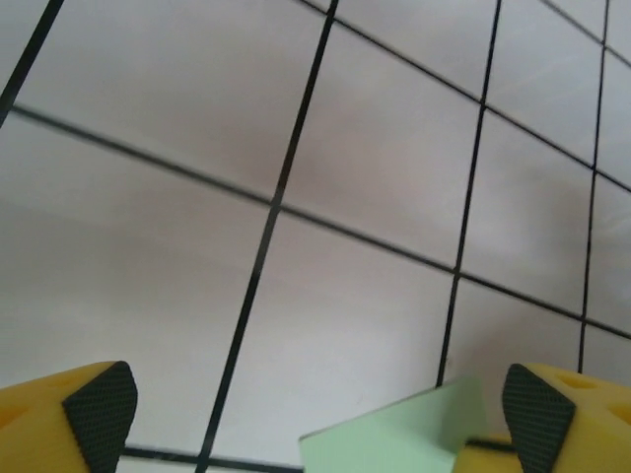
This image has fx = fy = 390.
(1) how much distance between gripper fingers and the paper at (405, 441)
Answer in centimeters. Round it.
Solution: about 11 centimetres
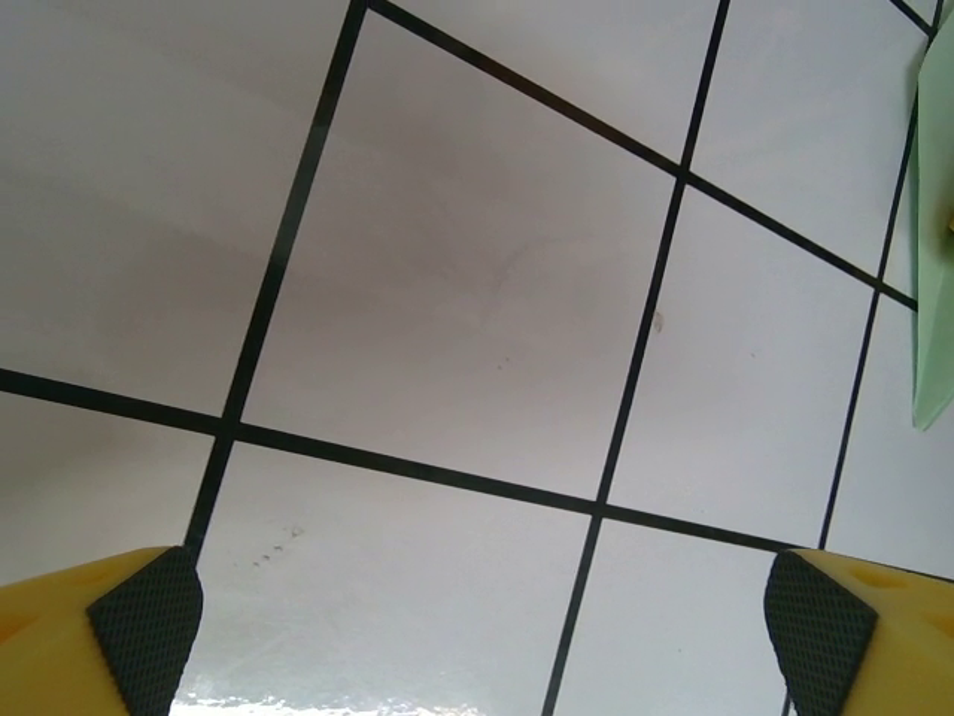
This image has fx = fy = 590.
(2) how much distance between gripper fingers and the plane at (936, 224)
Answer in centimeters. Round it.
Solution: about 24 centimetres
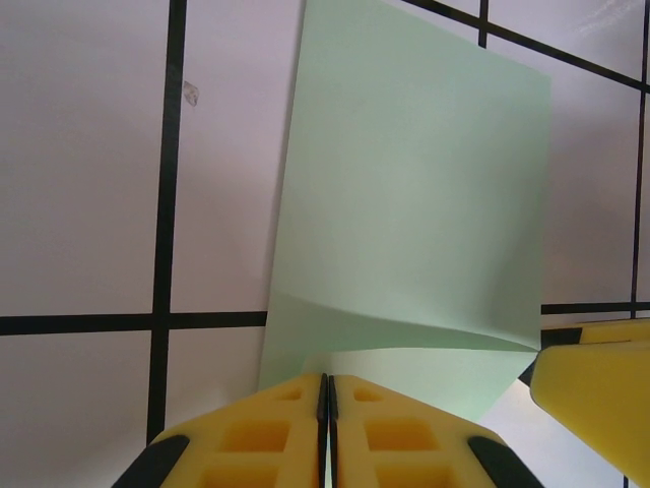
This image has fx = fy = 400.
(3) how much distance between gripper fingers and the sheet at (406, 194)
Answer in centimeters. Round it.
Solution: about 7 centimetres
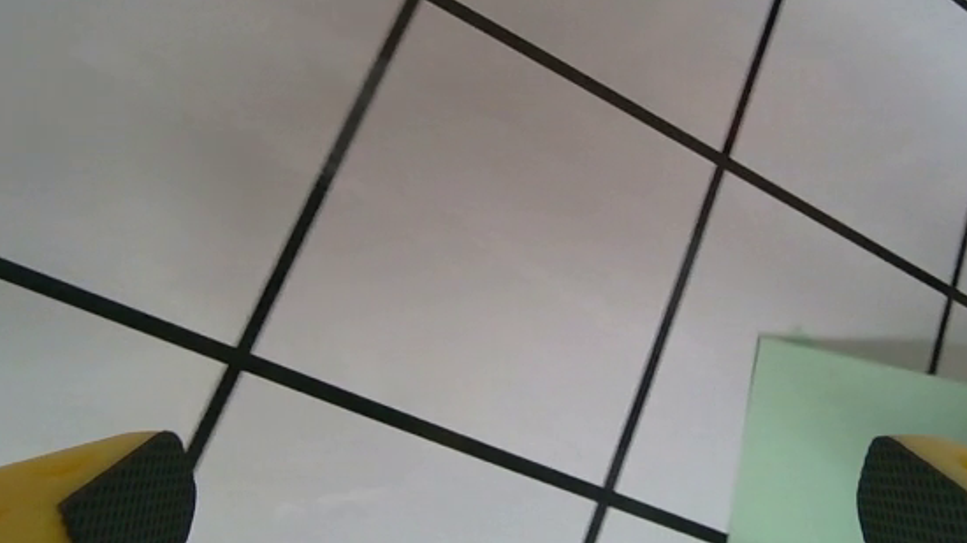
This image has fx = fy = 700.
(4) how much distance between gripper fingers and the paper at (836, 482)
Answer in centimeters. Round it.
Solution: about 16 centimetres
